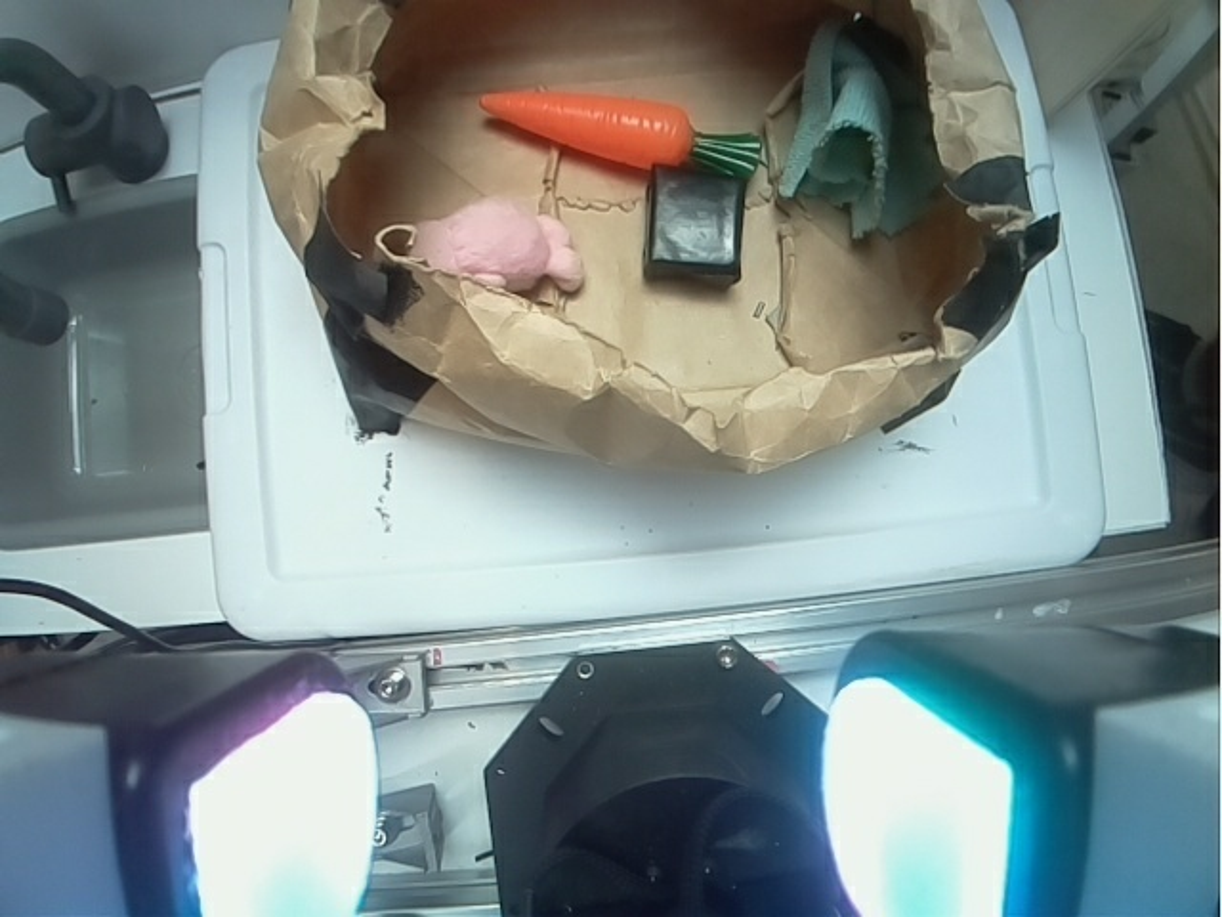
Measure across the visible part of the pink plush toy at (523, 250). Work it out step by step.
True size: about 6.7 cm
Opposite edges: (428, 221), (583, 268)
Apparent size = sqrt((583 - 428)^2 + (268 - 221)^2) = 162 px
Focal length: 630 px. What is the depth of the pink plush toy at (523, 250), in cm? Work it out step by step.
Distance from the camera = focal length * true size / apparent size = 630 * 6.7 / 162 = 26.1 cm
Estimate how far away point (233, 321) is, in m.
0.290
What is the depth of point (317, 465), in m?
0.287
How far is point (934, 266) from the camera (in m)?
0.271
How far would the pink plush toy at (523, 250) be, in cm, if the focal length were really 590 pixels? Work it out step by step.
Distance from the camera = focal length * true size / apparent size = 590 * 6.7 / 162 = 24.4 cm
